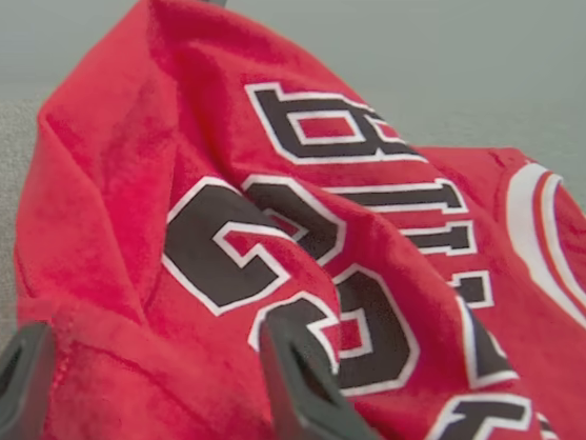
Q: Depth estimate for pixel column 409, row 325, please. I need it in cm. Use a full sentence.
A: Pixel column 409, row 325 has a depth from the camera of 15.8 centimeters.
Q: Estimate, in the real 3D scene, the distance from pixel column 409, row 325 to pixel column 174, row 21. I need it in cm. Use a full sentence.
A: Going straight from pixel column 409, row 325 to pixel column 174, row 21 covers 11.6 centimeters.
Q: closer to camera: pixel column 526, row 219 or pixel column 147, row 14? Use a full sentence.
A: From the camera's viewpoint, the closer of pixel column 526, row 219 and pixel column 147, row 14 is pixel column 147, row 14.
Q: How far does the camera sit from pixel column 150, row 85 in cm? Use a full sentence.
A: From the viewpoint of this photo, pixel column 150, row 85 is 15.2 centimeters away.
